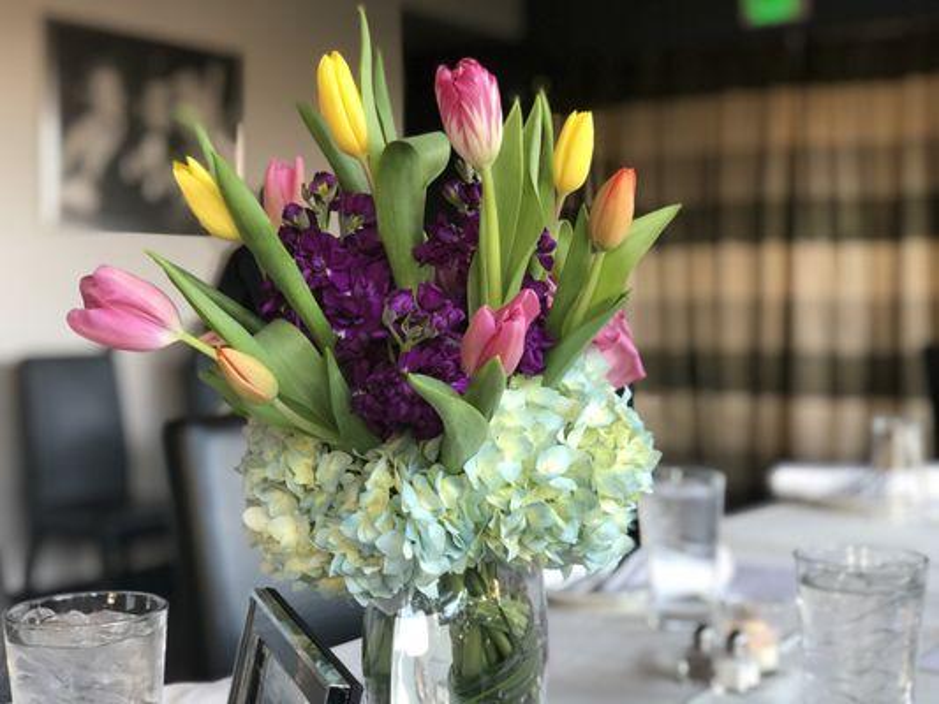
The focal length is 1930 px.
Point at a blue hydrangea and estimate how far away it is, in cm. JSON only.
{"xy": [460, 514], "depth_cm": 128.0}
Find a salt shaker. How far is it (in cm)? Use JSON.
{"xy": [735, 666], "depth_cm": 166.8}
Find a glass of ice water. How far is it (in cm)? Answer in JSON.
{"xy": [682, 542], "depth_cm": 186.8}
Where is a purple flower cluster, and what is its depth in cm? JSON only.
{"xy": [395, 312], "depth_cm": 128.2}
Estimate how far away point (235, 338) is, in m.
1.29
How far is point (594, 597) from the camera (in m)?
1.90
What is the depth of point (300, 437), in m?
1.32
